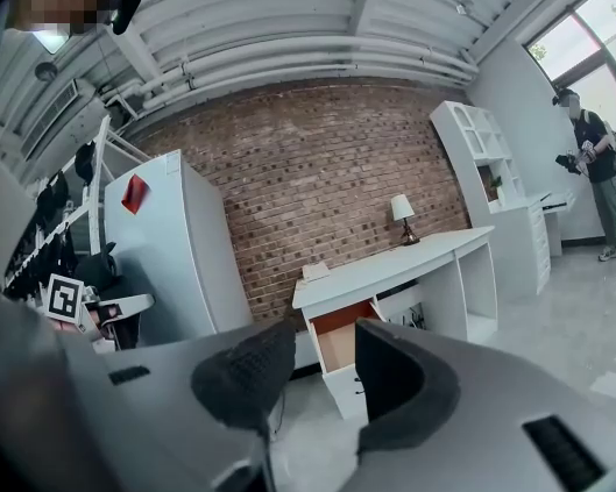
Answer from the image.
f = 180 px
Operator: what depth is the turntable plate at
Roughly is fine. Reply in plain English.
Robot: I can't see the turntable plate here.
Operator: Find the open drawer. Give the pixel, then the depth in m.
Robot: 344,335, 0.75 metres
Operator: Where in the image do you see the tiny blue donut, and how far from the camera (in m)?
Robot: The camera can't see the tiny blue donut from here.
